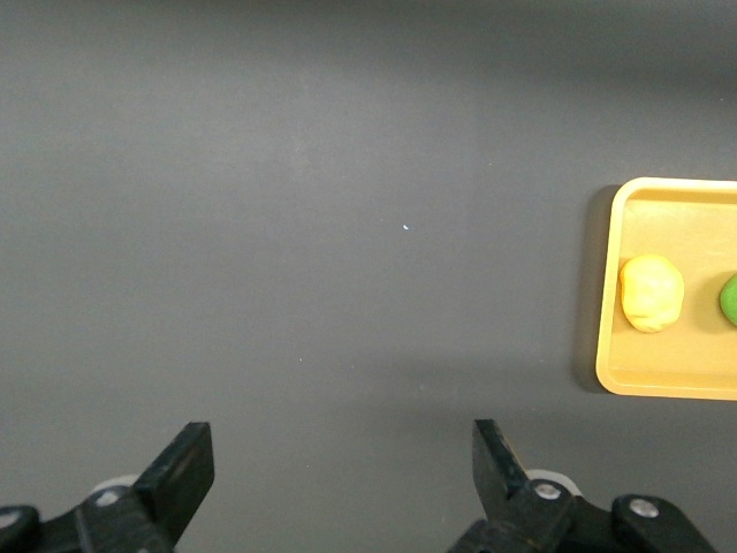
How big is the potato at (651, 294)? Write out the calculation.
Physical size ≈ 9.1 cm
Opposite edges: (651, 255), (651, 332)
Size in the image = 332 − 255 = 77 px
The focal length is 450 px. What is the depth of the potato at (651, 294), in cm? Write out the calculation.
Distance from the camera = focal length × physical size / size in the image = 450 × 9.1 / 77 = 53.2 cm
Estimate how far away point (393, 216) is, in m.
0.556
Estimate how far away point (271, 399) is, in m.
0.583
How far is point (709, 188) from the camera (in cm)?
52.2
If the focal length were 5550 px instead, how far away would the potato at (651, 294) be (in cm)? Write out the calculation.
Distance from the camera = focal length × physical size / size in the image = 5550 × 9.1 / 77 = 655.9 cm
